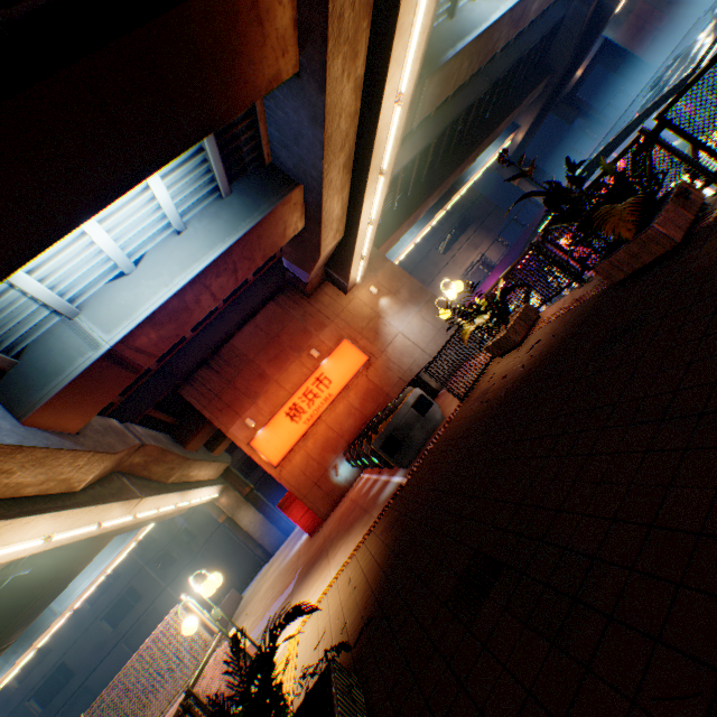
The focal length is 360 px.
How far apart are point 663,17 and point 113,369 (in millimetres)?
50740

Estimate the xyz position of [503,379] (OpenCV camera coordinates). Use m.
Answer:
(2.88, 0.41, 7.11)

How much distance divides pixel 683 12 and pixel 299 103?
44004 millimetres

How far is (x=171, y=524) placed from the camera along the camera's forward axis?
125 ft

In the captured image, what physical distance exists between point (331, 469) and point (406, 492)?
928 centimetres

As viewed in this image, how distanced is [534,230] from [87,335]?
2220 centimetres

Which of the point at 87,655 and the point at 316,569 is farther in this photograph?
the point at 87,655

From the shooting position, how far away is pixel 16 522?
26.7 ft

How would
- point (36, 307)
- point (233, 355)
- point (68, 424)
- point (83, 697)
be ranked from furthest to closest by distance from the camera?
1. point (83, 697)
2. point (233, 355)
3. point (68, 424)
4. point (36, 307)

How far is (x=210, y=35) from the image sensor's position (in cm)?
597

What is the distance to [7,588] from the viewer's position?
16.3 meters

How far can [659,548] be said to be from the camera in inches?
79.0

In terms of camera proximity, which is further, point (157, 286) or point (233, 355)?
point (233, 355)

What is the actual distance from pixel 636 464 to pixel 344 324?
16.1 meters

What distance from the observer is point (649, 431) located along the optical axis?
2703 mm

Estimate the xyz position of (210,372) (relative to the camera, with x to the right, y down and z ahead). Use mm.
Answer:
(-6942, 655, 16766)

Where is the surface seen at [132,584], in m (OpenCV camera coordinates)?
(-21.72, 21.72, 34.50)

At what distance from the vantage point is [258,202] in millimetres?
10836

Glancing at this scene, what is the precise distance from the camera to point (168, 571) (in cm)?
3562

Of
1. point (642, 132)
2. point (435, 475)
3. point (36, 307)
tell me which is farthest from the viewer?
point (36, 307)

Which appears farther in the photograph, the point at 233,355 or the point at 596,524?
the point at 233,355

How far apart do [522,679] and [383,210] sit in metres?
25.4

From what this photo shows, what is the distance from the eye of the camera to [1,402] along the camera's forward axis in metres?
8.40
